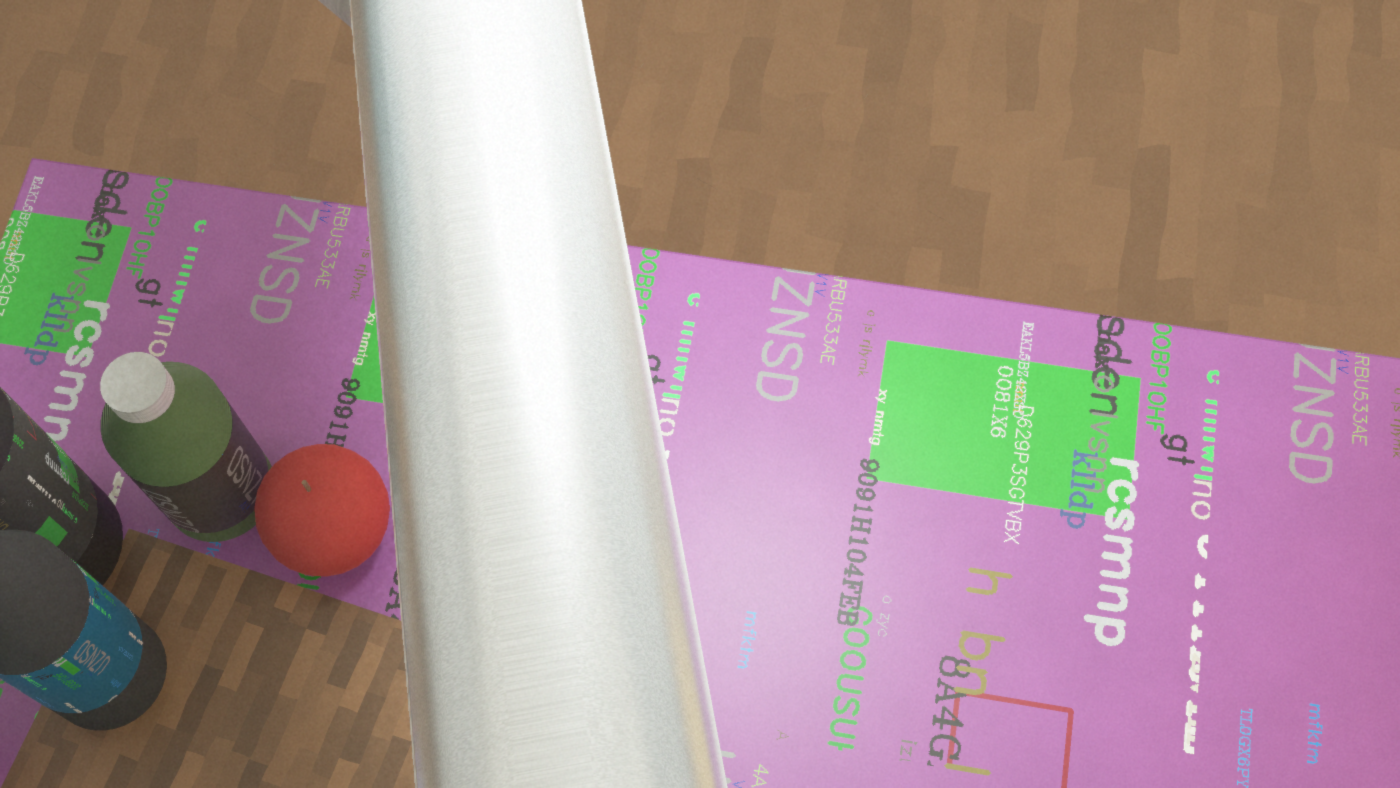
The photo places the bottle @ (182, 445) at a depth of 0.82 m.
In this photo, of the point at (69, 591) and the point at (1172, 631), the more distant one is the point at (1172, 631).
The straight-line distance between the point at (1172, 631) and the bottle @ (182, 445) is 0.50 m.
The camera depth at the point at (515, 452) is 0.42 m.
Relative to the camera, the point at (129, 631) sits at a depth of 0.84 m.
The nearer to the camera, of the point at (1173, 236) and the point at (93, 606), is the point at (93, 606).
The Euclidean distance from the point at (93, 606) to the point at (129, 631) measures 0.05 m.
